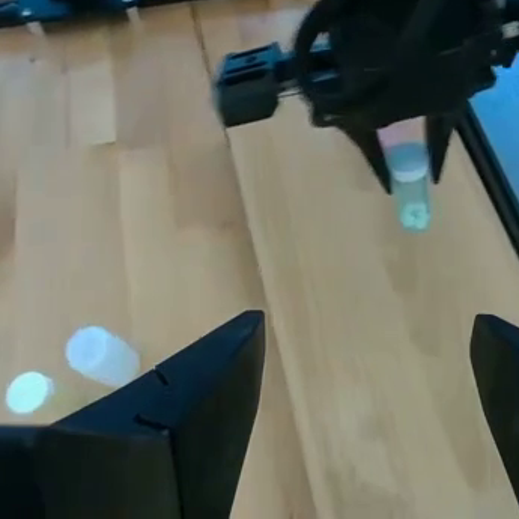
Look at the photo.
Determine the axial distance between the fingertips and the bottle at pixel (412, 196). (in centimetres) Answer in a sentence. The axial distance from the jaws to the bottle at pixel (412, 196) is 20.5 centimetres.
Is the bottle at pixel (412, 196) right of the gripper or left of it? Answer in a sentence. Measured against the claw, the bottle at pixel (412, 196) lies right.
